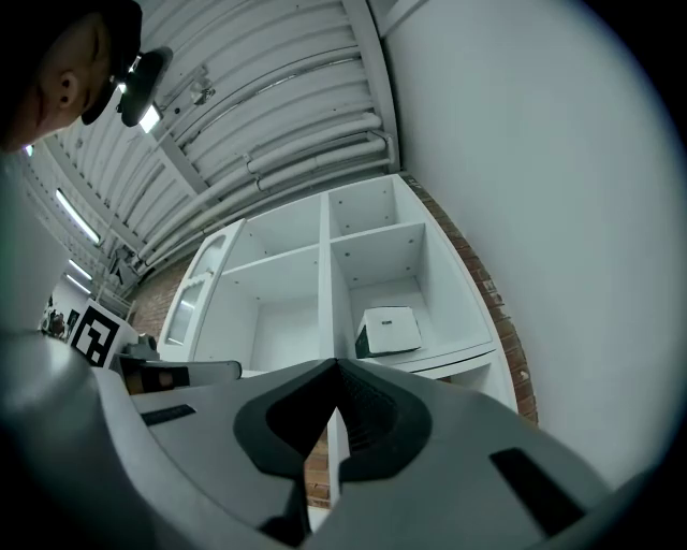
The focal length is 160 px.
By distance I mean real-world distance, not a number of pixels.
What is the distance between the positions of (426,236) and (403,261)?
0.394ft

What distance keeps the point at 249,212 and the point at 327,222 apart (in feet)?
3.777

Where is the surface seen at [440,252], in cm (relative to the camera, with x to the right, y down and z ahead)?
(21.9, -6.1, 32.7)

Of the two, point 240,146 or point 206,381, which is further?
point 240,146

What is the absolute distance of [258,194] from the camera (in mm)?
1118

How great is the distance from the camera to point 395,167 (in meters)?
1.065

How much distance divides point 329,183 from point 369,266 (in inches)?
37.49

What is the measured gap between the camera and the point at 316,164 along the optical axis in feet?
3.121

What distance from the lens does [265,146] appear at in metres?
1.067

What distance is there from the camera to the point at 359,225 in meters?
0.700

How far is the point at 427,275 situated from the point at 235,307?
0.646m

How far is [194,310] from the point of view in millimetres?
399

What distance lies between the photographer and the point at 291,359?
19.83 inches

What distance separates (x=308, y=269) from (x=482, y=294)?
640mm

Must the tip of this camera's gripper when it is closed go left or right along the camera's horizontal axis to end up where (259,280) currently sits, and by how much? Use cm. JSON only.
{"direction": "left", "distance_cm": 28.2}

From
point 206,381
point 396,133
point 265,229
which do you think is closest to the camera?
point 206,381

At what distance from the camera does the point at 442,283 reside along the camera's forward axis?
1.128ft

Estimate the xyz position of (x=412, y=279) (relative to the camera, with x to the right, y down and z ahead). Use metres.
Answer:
(0.245, -0.001, 0.539)

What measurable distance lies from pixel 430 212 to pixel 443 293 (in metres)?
0.666

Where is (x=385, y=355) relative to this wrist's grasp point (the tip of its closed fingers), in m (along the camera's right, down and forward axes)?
(0.074, 0.062, 0.126)

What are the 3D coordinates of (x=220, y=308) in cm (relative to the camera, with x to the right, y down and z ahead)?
(-40.5, 9.5, 46.0)

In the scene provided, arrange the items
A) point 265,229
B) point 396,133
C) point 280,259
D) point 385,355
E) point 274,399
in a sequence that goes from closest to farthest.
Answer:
point 274,399, point 385,355, point 280,259, point 265,229, point 396,133

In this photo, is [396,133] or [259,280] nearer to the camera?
[259,280]

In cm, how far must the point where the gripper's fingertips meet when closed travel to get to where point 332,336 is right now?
17.8

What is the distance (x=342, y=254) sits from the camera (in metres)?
0.445

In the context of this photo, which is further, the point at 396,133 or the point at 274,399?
the point at 396,133

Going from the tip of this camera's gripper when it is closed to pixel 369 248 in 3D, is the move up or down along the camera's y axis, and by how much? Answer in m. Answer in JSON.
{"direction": "up", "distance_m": 0.139}
